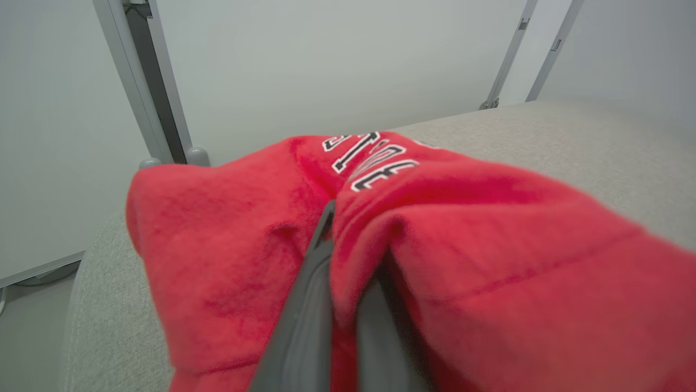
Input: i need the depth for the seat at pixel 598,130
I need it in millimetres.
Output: 454 mm
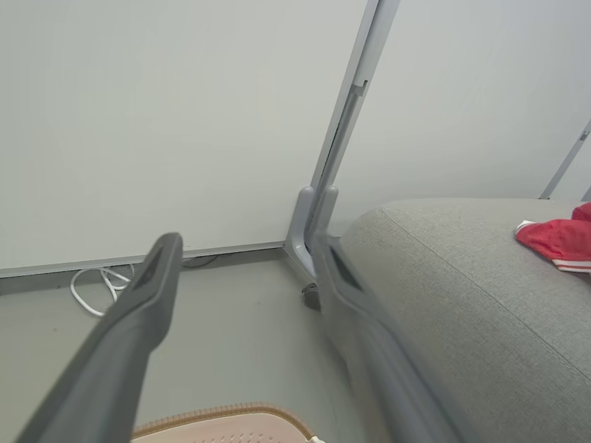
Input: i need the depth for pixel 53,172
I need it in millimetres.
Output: 539 mm
